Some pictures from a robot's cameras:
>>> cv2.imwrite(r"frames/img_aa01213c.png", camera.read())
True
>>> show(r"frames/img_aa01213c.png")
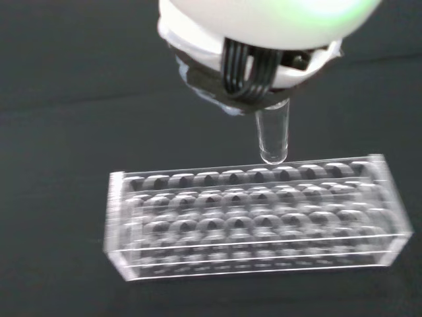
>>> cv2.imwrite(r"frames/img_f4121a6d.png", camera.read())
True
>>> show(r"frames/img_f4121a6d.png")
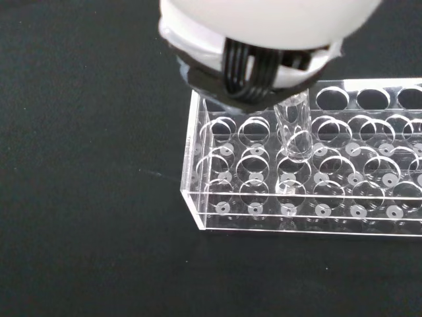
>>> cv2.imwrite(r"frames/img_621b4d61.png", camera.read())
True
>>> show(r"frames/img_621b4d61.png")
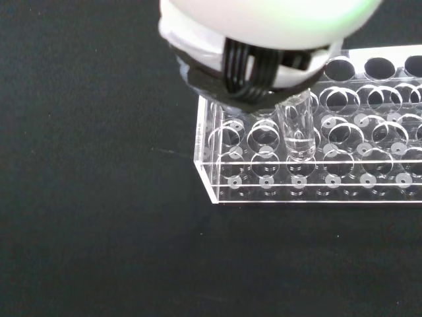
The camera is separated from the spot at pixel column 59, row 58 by 38.9 centimeters.
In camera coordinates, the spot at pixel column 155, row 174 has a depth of 32.3 centimeters.
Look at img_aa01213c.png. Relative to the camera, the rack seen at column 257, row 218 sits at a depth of 41.0 centimeters.
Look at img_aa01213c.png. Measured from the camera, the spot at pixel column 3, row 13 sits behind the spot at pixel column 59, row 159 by 18.1 centimeters.
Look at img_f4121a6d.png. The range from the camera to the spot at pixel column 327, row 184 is 27.9 centimeters.
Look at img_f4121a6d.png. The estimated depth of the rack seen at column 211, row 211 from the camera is 29.0 centimeters.
